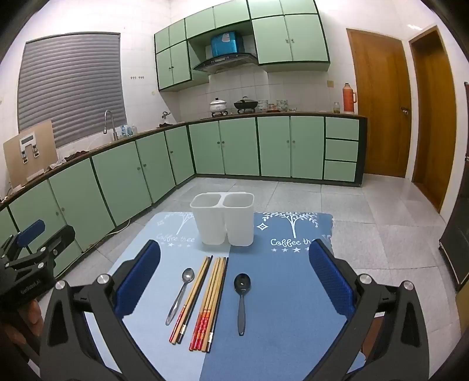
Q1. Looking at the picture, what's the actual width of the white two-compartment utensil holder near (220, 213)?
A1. Roughly 14.5 cm.

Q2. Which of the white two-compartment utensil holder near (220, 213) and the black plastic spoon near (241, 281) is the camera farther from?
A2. The white two-compartment utensil holder.

